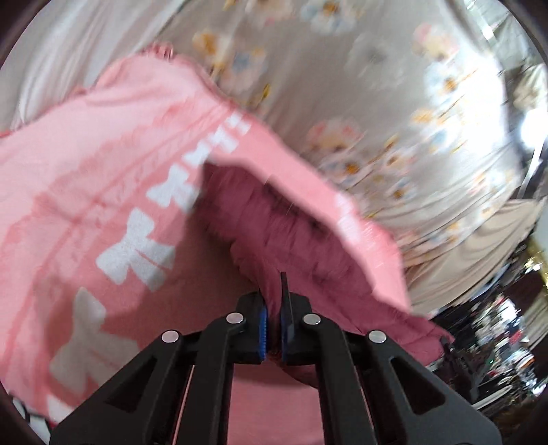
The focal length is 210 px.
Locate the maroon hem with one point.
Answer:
(274, 240)

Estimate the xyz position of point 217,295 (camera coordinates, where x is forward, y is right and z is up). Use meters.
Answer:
(0.269, -0.077, -0.099)

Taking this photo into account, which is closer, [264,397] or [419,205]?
[264,397]

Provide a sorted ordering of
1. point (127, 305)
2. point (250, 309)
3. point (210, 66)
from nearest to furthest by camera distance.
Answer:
point (250, 309) → point (127, 305) → point (210, 66)

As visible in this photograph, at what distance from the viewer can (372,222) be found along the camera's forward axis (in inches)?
41.01

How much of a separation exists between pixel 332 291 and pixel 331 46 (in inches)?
27.50

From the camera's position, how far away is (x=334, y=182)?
91.6 cm

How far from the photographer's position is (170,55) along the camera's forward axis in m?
0.48

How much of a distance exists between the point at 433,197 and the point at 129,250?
1221mm

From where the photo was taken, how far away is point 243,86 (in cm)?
62.7

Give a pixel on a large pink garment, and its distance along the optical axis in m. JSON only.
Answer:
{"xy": [102, 164], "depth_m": 0.244}

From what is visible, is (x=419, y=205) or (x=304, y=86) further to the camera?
(x=419, y=205)

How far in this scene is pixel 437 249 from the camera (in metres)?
0.95

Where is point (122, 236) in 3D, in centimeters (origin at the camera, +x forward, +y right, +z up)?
(21.7, -19.1, -1.7)

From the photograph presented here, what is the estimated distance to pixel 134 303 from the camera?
0.600 ft

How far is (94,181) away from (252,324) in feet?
1.01

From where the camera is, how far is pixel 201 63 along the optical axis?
21.61 inches

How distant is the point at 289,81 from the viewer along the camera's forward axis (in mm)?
601

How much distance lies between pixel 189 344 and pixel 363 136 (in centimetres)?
83.8
